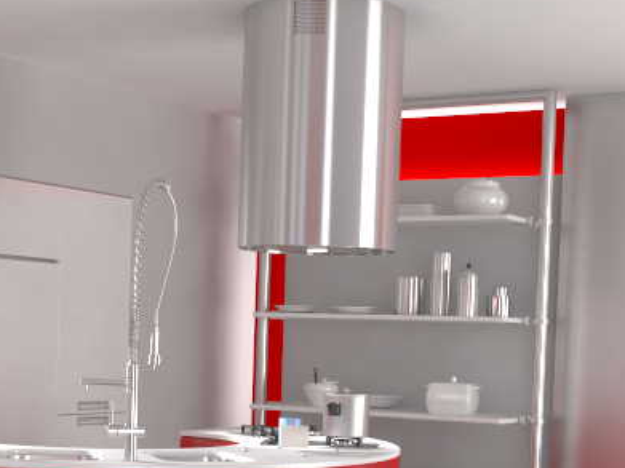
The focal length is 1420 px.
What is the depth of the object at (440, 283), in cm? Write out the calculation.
Opposite edges: (441, 251), (439, 316)
Real size ≈ 34.3 cm
Size in pixels = √((441 − 439)² + (316 − 251)²) = 65 px
Depth = focal length × real size ÷ size in pixels = 1420 × 34.3 ÷ 65 = 749.3 cm
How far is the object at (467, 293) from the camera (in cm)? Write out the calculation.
Opposite edges: (468, 264), (467, 316)
Real size ≈ 27.1 cm
Size in pixels = √((468 − 467)² + (316 − 264)²) = 52 px
Depth = focal length × real size ÷ size in pixels = 1420 × 27.1 ÷ 52 = 740.0 cm
